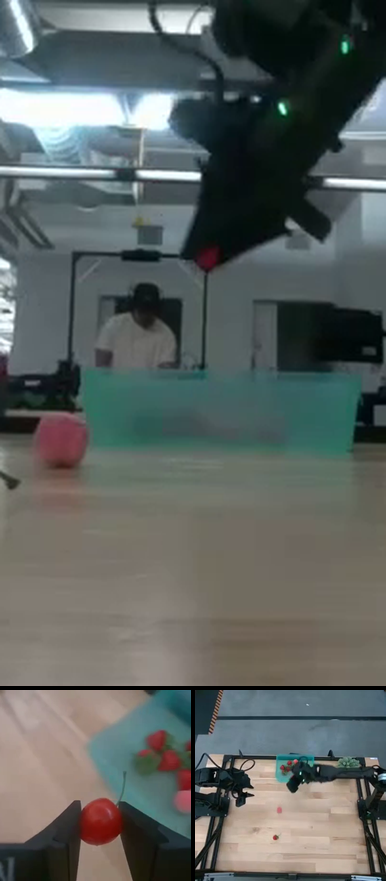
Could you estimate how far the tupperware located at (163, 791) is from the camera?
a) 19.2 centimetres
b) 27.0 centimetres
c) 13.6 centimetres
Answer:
b)
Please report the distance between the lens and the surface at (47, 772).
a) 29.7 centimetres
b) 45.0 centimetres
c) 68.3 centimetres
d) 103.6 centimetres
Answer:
a)
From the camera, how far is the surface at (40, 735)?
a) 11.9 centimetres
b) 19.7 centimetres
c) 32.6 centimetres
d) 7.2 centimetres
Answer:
c)
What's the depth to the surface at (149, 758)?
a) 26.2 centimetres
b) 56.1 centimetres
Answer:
a)
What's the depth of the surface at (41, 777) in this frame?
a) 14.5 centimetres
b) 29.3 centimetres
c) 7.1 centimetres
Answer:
b)
